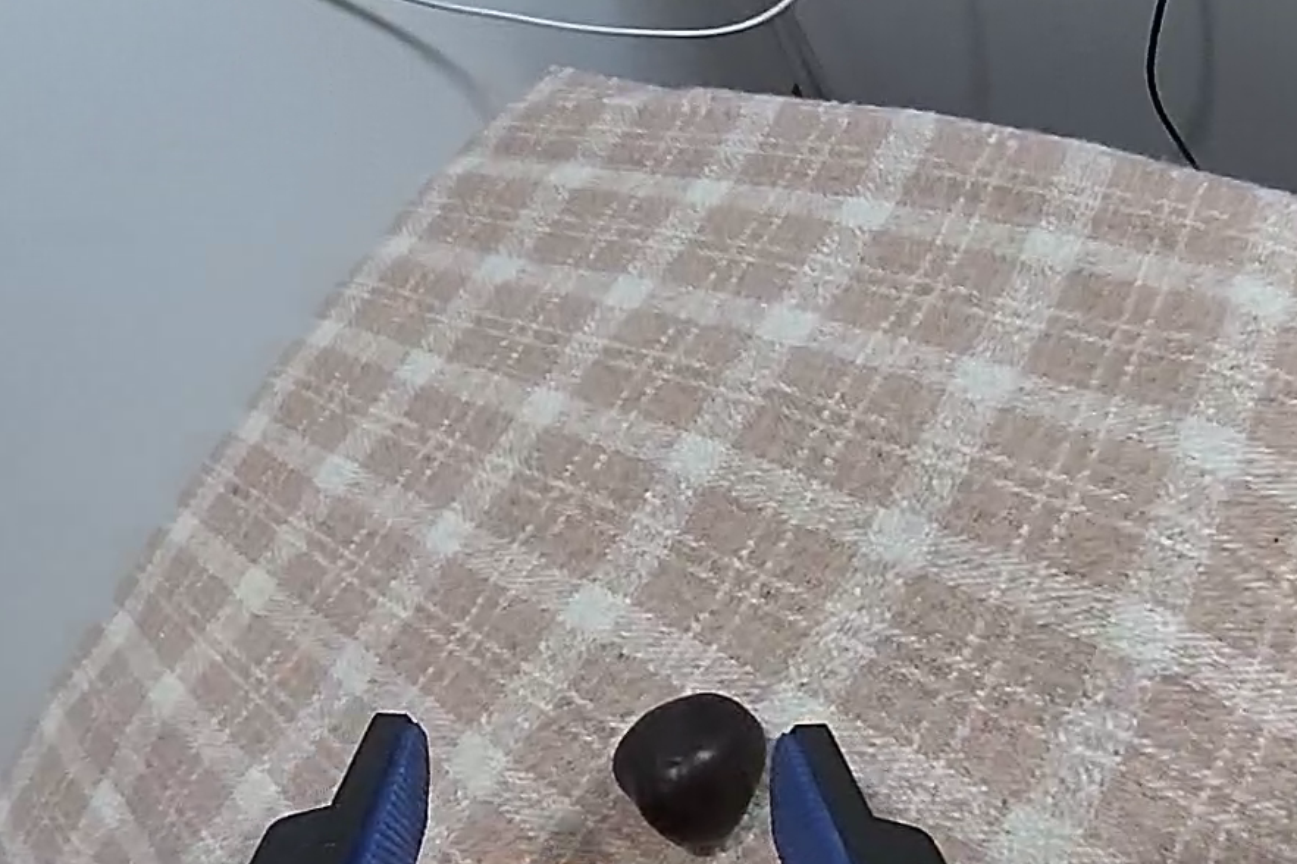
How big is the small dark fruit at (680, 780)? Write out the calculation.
Real size ≈ 2.5 cm
Opposite edges: (642, 819), (749, 712)
Size in the image = √((749 - 642)² + (819 - 712)²) = 151 px
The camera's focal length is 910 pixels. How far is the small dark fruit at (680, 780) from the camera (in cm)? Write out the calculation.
Depth = focal length × real size / size in the image = 910 × 2.5 / 151 = 15.1 cm
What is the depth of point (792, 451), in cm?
18.1
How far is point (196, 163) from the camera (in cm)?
25.5
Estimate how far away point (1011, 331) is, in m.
0.170
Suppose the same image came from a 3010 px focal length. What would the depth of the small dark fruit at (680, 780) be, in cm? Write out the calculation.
Depth = focal length × real size / size in the image = 3010 × 2.5 / 151 = 49.8 cm
